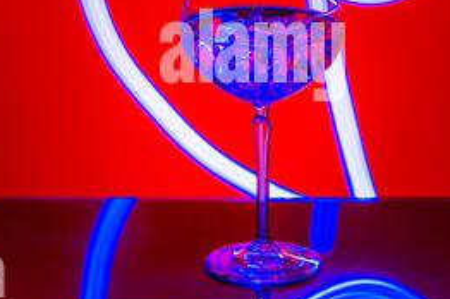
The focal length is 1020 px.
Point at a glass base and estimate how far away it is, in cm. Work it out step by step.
Position in the image: (263, 263)
Edge pixels: (205, 265), (318, 263)
Apparent size = √((318 - 205)² + (265 - 263)²) = 113 px
Real size ≈ 6.7 cm
Depth = focal length × real size / apparent size = 1020 × 6.7 / 113 = 60.5 cm
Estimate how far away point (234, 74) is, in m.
0.599
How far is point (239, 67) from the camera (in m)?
0.594
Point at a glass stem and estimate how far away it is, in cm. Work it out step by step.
Position in the image: (261, 170)
Edge pixels: (261, 107), (263, 243)
Apparent size = √((263 - 261)² + (243 - 107)²) = 136 px
Real size ≈ 8.2 cm
Depth = focal length × real size / apparent size = 1020 × 8.2 / 136 = 61.5 cm
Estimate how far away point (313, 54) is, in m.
0.609
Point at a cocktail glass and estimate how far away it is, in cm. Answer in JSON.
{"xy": [261, 76], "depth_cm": 59.4}
